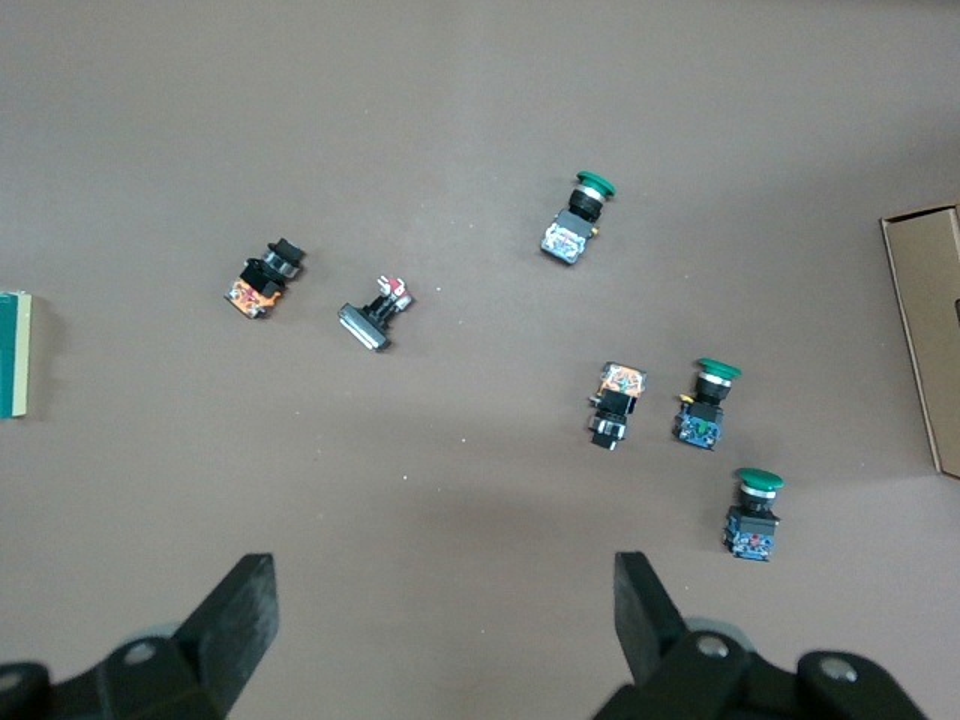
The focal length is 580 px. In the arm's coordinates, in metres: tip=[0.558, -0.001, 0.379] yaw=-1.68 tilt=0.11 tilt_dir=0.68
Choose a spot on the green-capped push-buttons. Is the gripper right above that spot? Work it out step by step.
Green-capped push-buttons: at (705, 402)
Spot straight below the gripper: (500, 408)
Offset right in the image ≈ 0.187 m
Offset up in the image ≈ 0.005 m
Image right, in the arm's axes = (cos(yaw), sin(yaw)) = (cos(-1.68), sin(-1.68)) = (-0.109, -0.994)
Image up, in the arm's axes = (-sin(yaw), cos(yaw)) = (0.994, -0.109)
Move = offset right * image right + offset up * image up = 0.187 * (-0.109, -0.994) + 0.005 * (0.994, -0.109) = (-0.015, -0.186) m
New position = tip + move = (0.558, -0.001) + (-0.015, -0.186) = (0.543, -0.187) m
Length of the move = sqrt((-0.015)^2 + (-0.186)^2) = 0.187 m
Lined up (within 0.02 m)? 0.187 >= 0.02, so no
